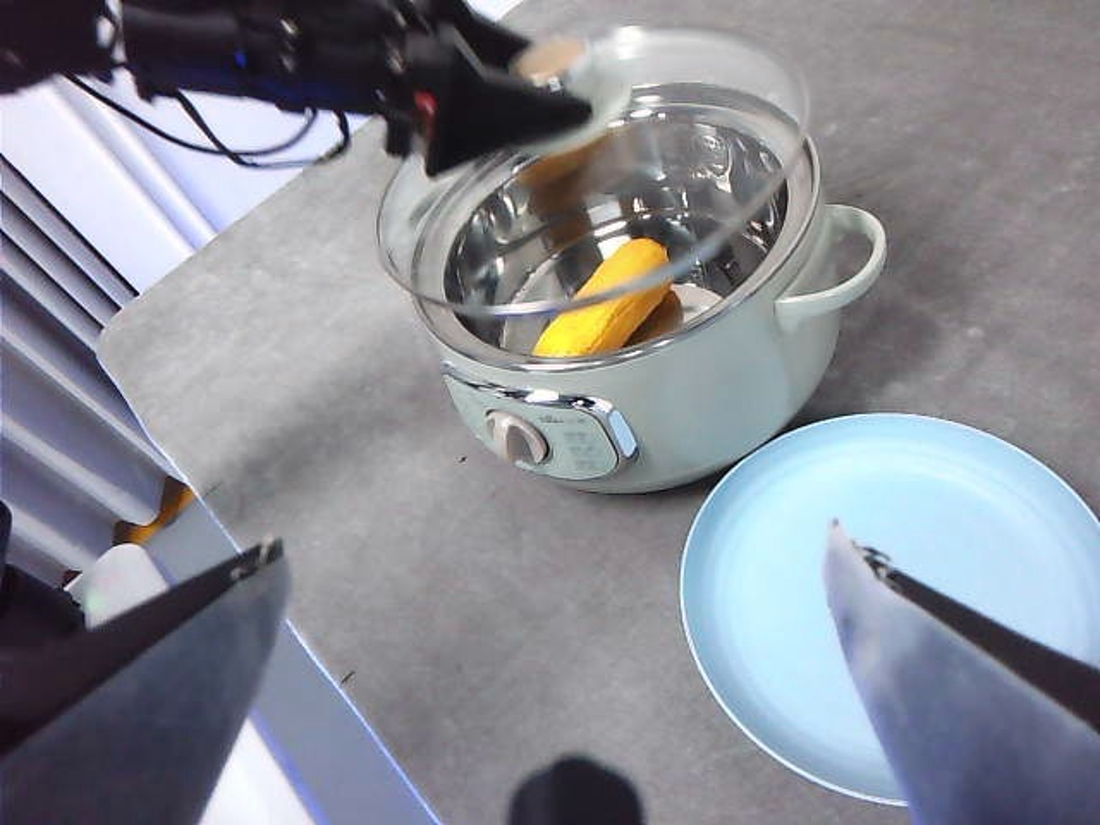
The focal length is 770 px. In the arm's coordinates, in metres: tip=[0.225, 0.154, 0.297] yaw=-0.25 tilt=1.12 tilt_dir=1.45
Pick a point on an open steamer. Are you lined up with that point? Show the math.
Open steamer: pixel (688, 387)
Going straight down, the gripper lands: below the picture
Error right in the picture ~ 0.020 m
Error up in the picture ~ 0.195 m
Picture right, in the arm's axes = (cos(yaw), sin(yaw)) = (cos(-0.25), sin(-0.25)) = (0.969, -0.247)
Picture up, in the arm's axes = (-sin(yaw), cos(yaw)) = (0.247, 0.969)
Move = error right * picture right + error up * picture up = 0.020 * (0.969, -0.247) + 0.195 * (0.247, 0.969) = (0.068, 0.184) m
Goal = tip + move = (0.225, 0.154) + (0.068, 0.184) = (0.293, 0.338) m
Distance to move = sqrt(0.068**2 + 0.184**2) = 0.196 m
Lined up (within 0.02 m)? 0.196 >= 0.02, so no
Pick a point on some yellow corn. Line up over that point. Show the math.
Yellow corn: pixel (604, 310)
Going straight down, the gripper lands: below the picture
Error right in the picture ~ -0.022 m
Error up in the picture ~ 0.281 m
Picture right, in the arm's axes = (cos(yaw), sin(yaw)) = (cos(-0.25), sin(-0.25)) = (0.969, -0.247)
Picture up, in the arm's axes = (-sin(yaw), cos(yaw)) = (0.247, 0.969)
Move = error right * picture right + error up * picture up = -0.022 * (0.969, -0.247) + 0.281 * (0.247, 0.969) = (0.048, 0.278) m
Goal = tip + move = (0.225, 0.154) + (0.048, 0.278) = (0.273, 0.432) m
Distance to move = sqrt(0.048**2 + 0.278**2) = 0.282 m
Already lined up (within 0.02 m)? 0.282 >= 0.02, so no
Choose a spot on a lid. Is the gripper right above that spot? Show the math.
Lid: pixel (688, 146)
Going straight down, the gripper lands: below the picture
Error right in the picture ~ 0.042 m
Error up in the picture ~ 0.370 m
Picture right, in the arm's axes = (cos(yaw), sin(yaw)) = (cos(-0.25), sin(-0.25)) = (0.969, -0.247)
Picture up, in the arm's axes = (-sin(yaw), cos(yaw)) = (0.247, 0.969)
Move = error right * picture right + error up * picture up = 0.042 * (0.969, -0.247) + 0.370 * (0.247, 0.969) = (0.132, 0.348) m
Goal = tip + move = (0.225, 0.154) + (0.132, 0.348) = (0.357, 0.502) m
Distance to move = sqrt(0.132**2 + 0.348**2) = 0.372 m
Lined up (within 0.02 m)? 0.372 >= 0.02, so no
